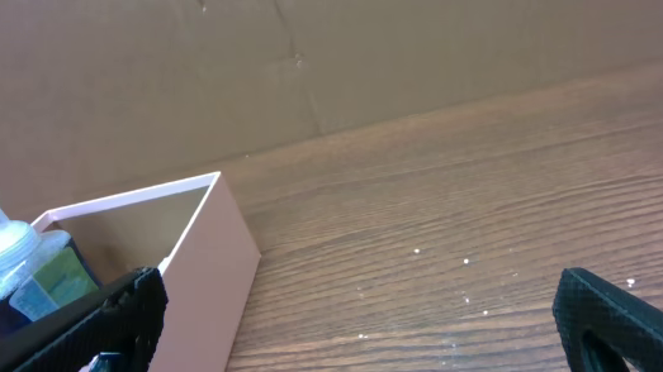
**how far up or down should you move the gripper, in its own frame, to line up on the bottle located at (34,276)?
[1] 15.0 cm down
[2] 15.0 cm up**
[1] 15.0 cm down

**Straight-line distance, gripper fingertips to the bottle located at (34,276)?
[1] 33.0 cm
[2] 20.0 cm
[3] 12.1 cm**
[1] 33.0 cm

